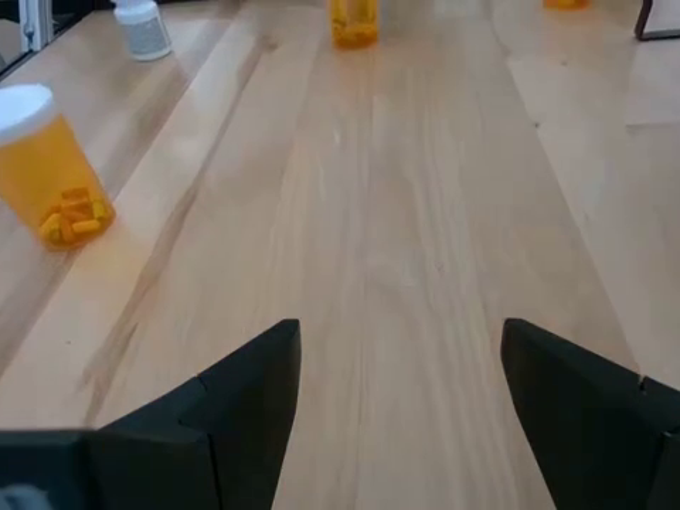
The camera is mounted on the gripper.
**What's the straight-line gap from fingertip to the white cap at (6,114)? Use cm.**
That's about 19.1cm.

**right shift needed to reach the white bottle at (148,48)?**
Nope.

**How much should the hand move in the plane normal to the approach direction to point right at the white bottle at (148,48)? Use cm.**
It's 18.7cm left and 8.5cm up in the gripper's frame.

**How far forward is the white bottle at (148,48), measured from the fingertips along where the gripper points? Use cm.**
Approx. 32.3cm.

